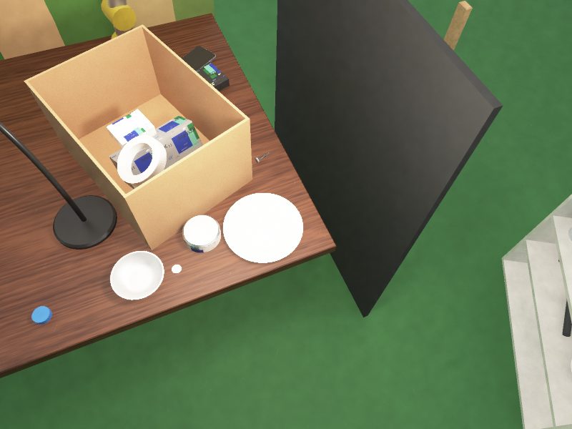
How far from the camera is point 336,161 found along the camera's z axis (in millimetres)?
1496

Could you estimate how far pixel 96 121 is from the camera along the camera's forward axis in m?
1.14

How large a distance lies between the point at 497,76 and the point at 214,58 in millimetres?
1919

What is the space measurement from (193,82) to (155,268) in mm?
434

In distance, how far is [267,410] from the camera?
157.9cm

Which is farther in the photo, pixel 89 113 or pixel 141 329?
pixel 141 329

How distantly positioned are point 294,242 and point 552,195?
1697 millimetres

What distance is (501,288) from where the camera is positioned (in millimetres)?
1856

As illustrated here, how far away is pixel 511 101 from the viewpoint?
2429mm

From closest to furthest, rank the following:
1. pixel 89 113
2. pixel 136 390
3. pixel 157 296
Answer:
pixel 157 296
pixel 89 113
pixel 136 390

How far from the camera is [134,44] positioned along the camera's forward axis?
106.9 cm

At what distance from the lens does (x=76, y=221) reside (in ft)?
3.29

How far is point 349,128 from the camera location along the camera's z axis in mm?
1316

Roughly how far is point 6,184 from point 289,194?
2.278ft

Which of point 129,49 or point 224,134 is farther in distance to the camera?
point 129,49

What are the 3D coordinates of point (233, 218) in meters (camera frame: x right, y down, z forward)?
(-0.124, 0.009, 1.029)

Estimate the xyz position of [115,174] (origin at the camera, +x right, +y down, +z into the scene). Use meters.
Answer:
(-0.426, -0.099, 1.090)
